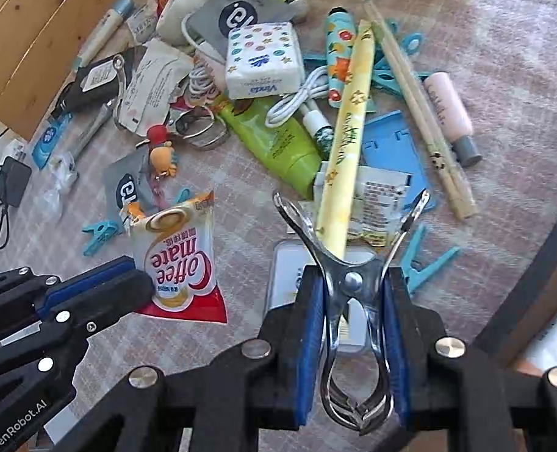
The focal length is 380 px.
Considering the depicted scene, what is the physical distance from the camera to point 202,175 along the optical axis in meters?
0.321

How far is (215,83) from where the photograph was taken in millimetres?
312

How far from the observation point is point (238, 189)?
0.300 metres

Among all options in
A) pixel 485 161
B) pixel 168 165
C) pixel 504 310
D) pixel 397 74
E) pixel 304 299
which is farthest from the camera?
pixel 168 165

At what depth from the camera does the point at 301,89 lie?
26.3 cm

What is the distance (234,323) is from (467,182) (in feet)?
0.622

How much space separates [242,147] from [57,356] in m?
0.227

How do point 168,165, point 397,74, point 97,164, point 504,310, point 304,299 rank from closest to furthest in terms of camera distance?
point 304,299, point 504,310, point 397,74, point 168,165, point 97,164

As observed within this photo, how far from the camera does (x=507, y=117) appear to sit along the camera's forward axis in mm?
217

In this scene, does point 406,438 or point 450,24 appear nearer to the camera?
point 406,438

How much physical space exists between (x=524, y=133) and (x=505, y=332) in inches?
5.63

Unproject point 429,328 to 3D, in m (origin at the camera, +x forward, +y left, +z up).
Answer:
(0.087, -0.037, -0.027)

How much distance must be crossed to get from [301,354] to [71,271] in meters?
0.375

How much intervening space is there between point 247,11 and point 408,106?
0.169 metres

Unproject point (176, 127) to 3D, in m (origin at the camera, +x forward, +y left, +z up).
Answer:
(0.330, 0.097, 0.087)

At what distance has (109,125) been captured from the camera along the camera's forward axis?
16.29 inches

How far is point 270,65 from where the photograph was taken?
0.807 feet

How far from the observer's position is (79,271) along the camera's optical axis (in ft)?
1.206

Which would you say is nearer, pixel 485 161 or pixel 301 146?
pixel 485 161

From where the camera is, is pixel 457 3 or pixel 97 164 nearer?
pixel 457 3

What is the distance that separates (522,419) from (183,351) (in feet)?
0.862

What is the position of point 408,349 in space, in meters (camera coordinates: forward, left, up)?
(0.081, -0.029, -0.030)

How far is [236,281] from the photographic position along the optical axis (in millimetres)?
279
